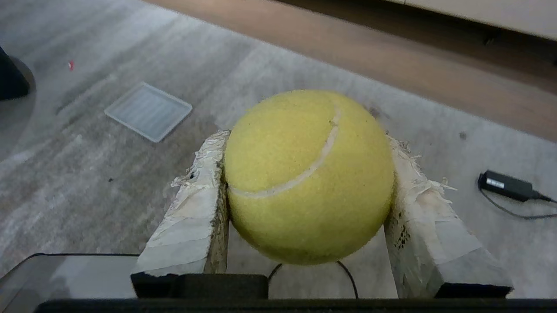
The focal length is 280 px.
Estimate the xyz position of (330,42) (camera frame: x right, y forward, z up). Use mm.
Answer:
(230, 1190, 498)

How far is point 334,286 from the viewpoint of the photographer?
0.658 m

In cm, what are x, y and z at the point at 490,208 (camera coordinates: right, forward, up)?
(58.8, 75.6, -13.8)

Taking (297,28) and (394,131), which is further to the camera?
(297,28)

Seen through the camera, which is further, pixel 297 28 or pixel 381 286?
pixel 297 28

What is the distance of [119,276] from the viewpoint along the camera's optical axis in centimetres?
44.7

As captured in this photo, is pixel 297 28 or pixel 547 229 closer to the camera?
pixel 547 229

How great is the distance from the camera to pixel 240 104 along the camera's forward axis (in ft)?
3.289

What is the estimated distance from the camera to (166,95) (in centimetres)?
104.0

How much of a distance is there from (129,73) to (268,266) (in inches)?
37.66

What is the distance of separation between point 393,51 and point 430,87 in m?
0.235

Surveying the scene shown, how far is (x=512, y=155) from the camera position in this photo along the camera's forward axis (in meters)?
0.844

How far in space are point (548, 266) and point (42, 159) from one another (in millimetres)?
1484

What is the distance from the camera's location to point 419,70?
1066mm

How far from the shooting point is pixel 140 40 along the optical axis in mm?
1261

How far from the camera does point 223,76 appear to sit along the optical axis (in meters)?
1.089

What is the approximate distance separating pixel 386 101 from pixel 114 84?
1.038 meters

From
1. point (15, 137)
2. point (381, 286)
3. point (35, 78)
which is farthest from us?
point (35, 78)

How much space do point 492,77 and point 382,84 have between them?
428mm

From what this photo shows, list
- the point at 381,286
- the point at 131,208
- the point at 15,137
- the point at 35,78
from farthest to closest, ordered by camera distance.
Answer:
1. the point at 35,78
2. the point at 15,137
3. the point at 131,208
4. the point at 381,286

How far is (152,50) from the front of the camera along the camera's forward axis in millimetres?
1213

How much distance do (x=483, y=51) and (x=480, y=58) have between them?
0.054m

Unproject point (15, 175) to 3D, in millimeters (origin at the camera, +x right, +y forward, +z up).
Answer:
(-828, 880, -54)
